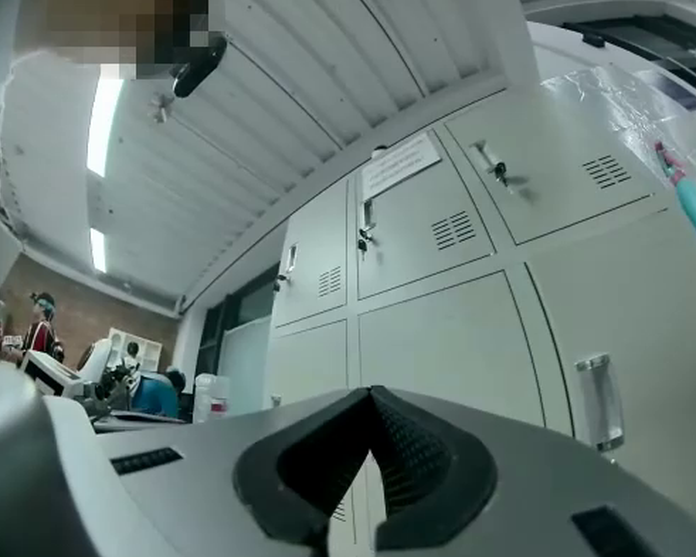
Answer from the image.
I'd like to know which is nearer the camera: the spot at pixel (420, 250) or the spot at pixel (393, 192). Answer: The spot at pixel (420, 250)
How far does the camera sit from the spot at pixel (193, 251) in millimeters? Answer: Roughly 2605 mm
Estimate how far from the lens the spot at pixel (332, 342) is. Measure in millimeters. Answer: Roughly 423 mm
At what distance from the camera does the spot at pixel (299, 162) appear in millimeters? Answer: Roughly 1655 mm
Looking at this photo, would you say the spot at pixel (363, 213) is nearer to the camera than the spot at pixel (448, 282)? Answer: No
